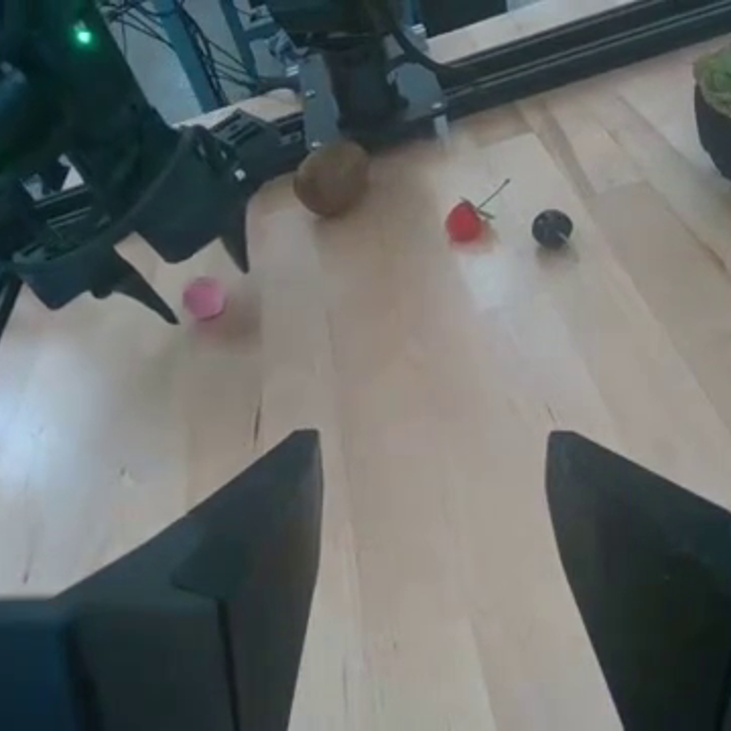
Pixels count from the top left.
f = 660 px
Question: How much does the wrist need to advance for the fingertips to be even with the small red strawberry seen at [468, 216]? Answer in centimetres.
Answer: Roughly 35.7cm.

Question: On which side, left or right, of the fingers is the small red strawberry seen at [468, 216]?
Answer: Right.

